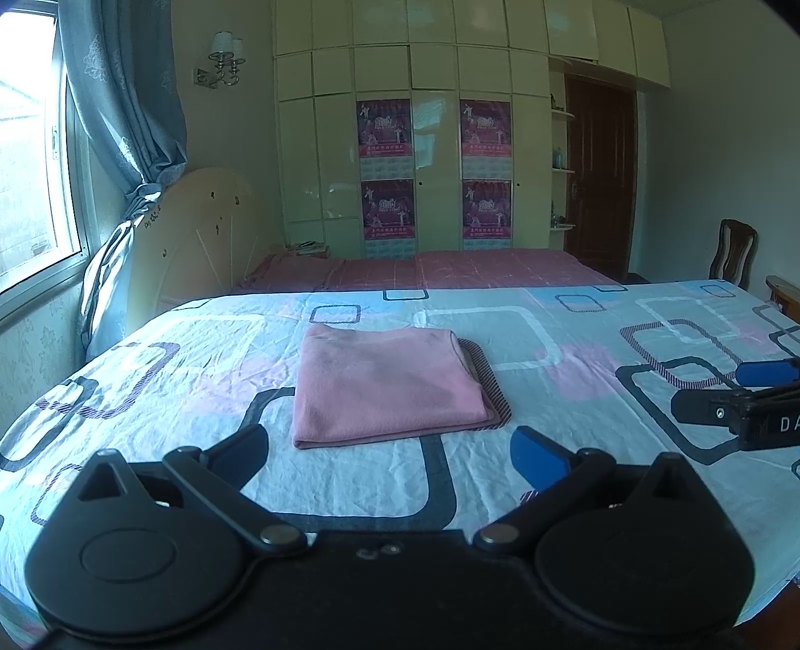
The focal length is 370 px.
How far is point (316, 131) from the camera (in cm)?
235.3
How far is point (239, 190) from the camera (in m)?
1.71
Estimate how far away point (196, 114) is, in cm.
128.0
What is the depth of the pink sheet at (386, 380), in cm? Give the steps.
Physical span ≈ 23.3 cm
Endpoints: (296, 387), (471, 375)
Apparent span = √((471 - 296)² + (387 - 375)²) = 175 px
Distance from the camera = focal length · physical span / apparent span = 370 · 23.3 / 175 = 49.3 cm
